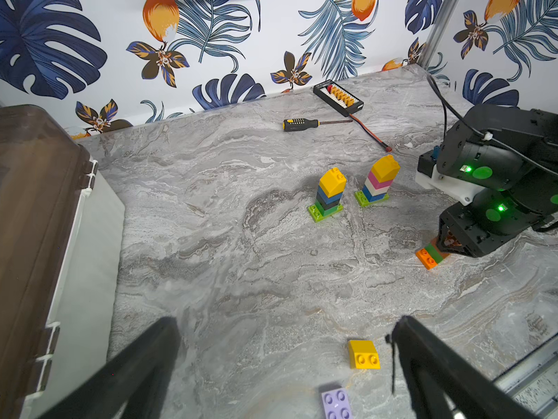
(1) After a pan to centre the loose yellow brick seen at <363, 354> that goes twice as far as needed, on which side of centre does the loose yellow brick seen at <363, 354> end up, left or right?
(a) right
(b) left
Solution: b
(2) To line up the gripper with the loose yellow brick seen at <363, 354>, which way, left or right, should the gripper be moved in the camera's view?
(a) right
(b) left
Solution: a
